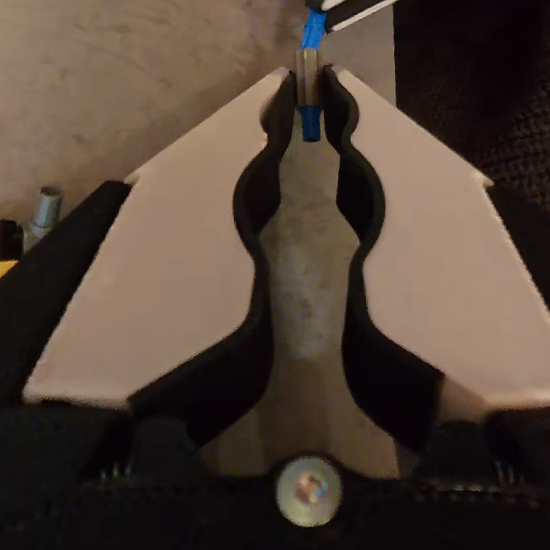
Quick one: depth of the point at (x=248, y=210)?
9.5 cm.
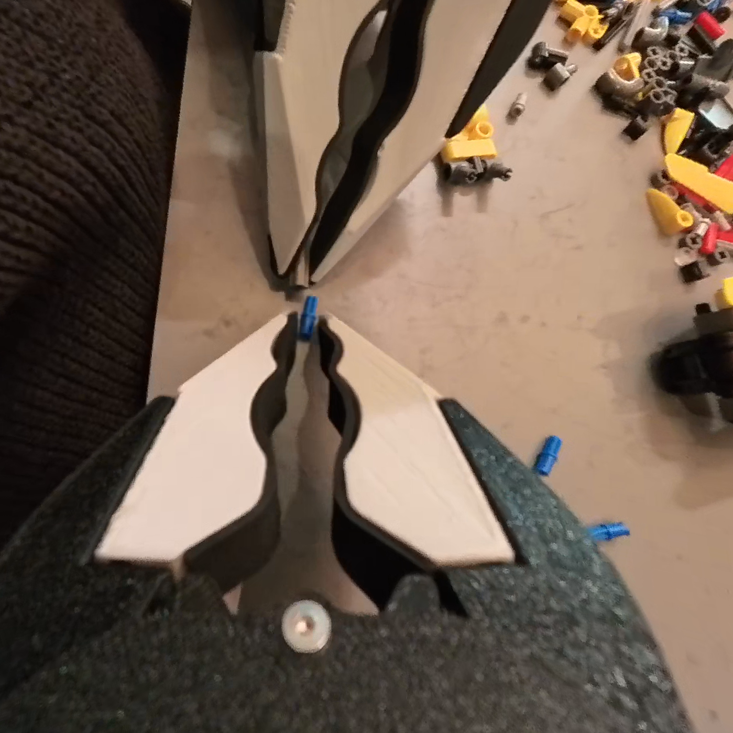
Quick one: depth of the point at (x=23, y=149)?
8.2 cm.
